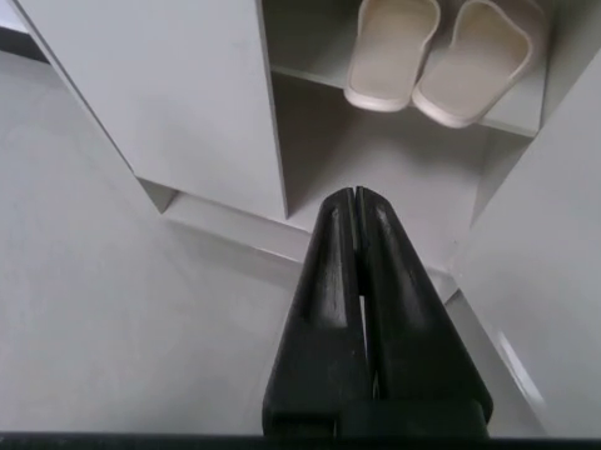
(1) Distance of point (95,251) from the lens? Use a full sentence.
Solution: Point (95,251) is at a depth of 0.855 metres.
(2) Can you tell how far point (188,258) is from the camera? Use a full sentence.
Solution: The distance from the camera to point (188,258) is 0.825 metres.
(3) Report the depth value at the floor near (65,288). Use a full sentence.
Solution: The camera depth at the floor near (65,288) is 0.827 metres.
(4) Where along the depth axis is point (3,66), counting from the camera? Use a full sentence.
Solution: The estimated depth of point (3,66) from the camera is 1.062 metres.
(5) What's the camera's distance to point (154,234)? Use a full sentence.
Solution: The estimated depth of point (154,234) from the camera is 0.853 metres.
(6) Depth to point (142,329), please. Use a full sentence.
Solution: Point (142,329) is at a depth of 0.784 metres.
